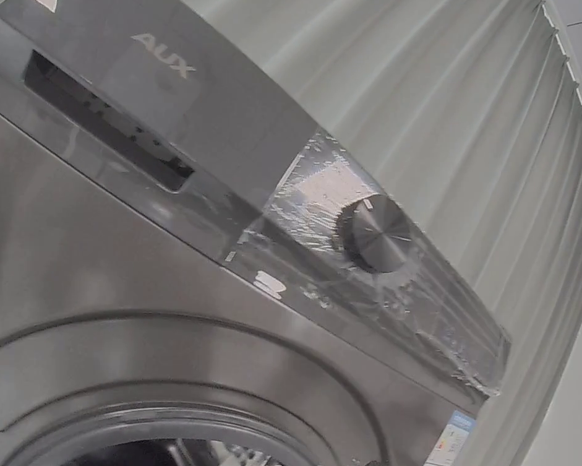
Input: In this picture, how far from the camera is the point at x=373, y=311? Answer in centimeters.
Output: It's about 23.7 cm away.
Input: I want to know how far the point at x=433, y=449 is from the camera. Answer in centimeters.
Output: Approximately 28.4 cm.
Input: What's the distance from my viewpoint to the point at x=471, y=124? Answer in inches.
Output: Roughly 41.2 in from the viewpoint.
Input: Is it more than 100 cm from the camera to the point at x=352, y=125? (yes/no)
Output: No
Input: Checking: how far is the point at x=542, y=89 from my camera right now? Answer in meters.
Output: Its depth is about 1.309 m.
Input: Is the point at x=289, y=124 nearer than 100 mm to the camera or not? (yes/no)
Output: No
